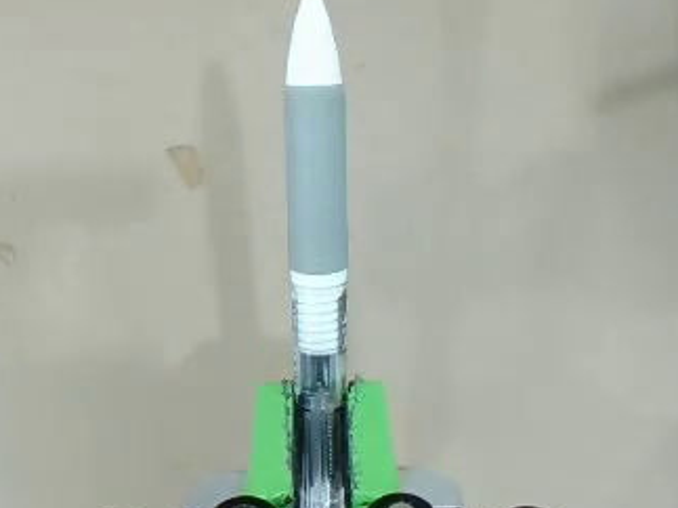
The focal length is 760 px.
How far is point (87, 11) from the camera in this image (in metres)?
0.186

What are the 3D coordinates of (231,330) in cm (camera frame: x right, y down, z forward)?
(-2.8, 2.0, 20.0)

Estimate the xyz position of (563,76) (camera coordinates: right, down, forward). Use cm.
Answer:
(6.7, -5.2, 21.6)

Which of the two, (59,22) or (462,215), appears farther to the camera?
(462,215)

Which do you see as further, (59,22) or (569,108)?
(569,108)

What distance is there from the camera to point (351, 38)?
201 mm

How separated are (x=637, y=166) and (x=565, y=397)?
0.243 ft

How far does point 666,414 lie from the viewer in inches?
9.17

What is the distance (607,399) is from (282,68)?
0.463 ft

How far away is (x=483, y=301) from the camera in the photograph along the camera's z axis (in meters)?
0.215

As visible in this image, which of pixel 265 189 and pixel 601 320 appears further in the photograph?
pixel 601 320

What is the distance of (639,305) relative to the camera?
227 mm

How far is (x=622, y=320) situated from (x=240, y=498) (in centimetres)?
15.5

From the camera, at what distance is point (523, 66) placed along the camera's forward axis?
0.698 feet

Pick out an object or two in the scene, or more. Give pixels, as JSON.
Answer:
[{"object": "white-tipped pen", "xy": [318, 166]}]

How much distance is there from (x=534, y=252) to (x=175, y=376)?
10.8 cm

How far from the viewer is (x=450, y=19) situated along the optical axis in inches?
8.15

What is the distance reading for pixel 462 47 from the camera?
0.683 ft
